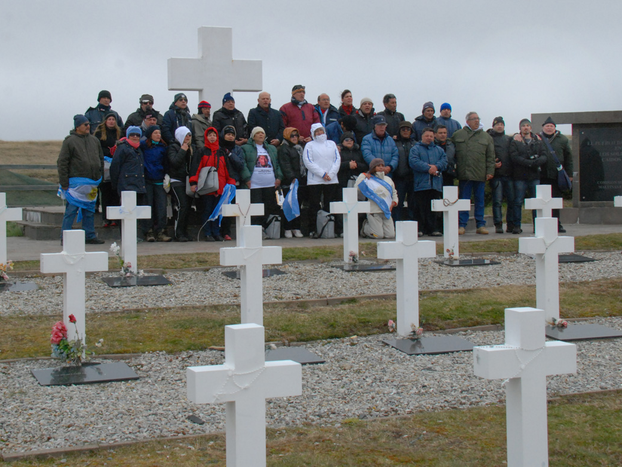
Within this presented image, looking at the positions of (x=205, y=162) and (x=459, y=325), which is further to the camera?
(x=205, y=162)

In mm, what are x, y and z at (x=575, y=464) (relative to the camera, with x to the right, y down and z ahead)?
(1383, 1205, 3980)

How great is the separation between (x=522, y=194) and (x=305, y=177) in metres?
3.96

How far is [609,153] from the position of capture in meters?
15.7

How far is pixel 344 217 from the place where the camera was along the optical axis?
403 inches

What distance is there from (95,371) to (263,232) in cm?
730

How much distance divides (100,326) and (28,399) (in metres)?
2.07

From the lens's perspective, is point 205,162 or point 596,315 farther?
point 205,162

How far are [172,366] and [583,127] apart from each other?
12.1 meters

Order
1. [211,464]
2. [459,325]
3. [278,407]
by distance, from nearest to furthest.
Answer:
[211,464]
[278,407]
[459,325]

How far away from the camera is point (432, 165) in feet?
42.2

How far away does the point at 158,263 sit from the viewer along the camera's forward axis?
406 inches

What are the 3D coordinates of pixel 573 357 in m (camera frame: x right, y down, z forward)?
(1.24, 0.58, 3.60)

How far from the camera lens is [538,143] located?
13.6 m

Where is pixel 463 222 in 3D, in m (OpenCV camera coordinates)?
(2.80, -0.21, 13.99)

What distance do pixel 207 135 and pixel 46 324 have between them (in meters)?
5.48

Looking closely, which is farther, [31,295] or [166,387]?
[31,295]

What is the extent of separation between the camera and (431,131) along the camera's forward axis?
42.7 feet

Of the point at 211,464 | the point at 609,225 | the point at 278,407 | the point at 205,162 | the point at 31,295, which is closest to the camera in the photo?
the point at 211,464

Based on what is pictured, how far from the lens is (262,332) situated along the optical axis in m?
3.22

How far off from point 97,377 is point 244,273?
4.82 feet

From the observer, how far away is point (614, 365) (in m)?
6.01

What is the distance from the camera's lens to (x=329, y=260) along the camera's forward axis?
10.9 m
